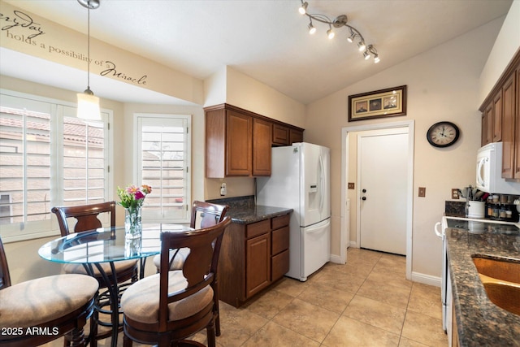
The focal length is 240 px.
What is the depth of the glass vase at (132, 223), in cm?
186.1
